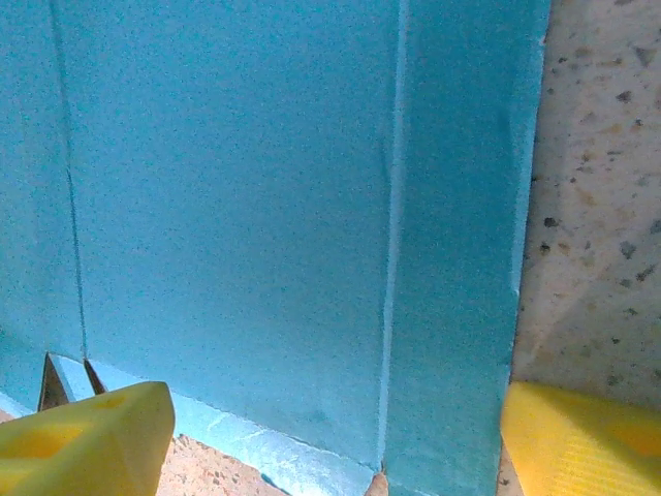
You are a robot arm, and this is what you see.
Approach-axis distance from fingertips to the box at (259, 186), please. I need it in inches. 1.7 in.
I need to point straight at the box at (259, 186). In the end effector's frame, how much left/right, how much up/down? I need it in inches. Left: 0.9 in, up: 1.5 in.
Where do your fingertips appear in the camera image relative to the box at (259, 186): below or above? Below.
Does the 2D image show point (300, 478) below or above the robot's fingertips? Below.
